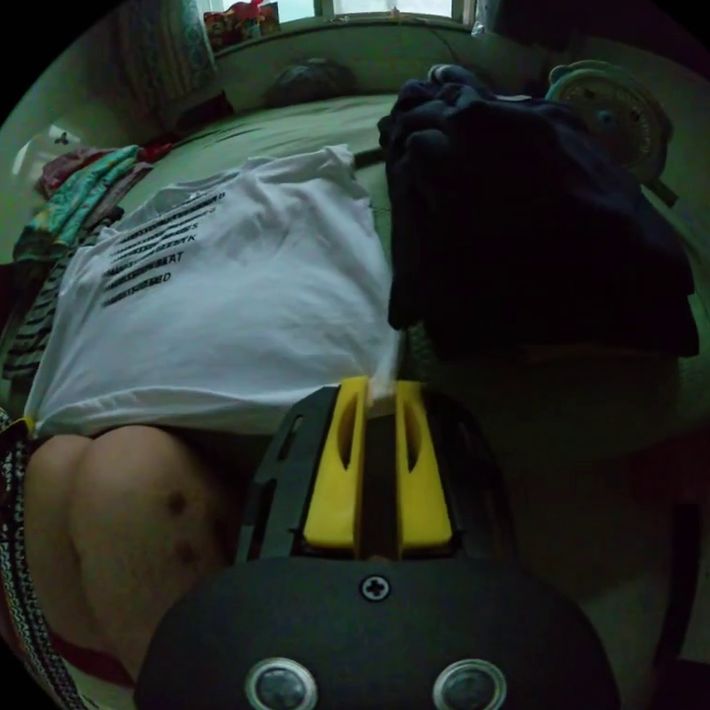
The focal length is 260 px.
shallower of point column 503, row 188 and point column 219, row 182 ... point column 503, row 188
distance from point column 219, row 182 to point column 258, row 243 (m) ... 0.272
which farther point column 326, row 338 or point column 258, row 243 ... point column 258, row 243
